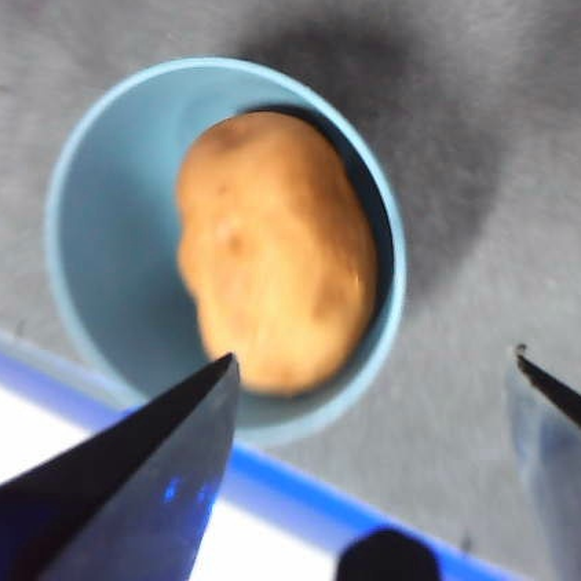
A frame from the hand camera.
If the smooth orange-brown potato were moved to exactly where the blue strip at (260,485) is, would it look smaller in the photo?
yes
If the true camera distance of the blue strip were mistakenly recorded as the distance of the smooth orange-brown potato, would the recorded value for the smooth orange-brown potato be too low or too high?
too high
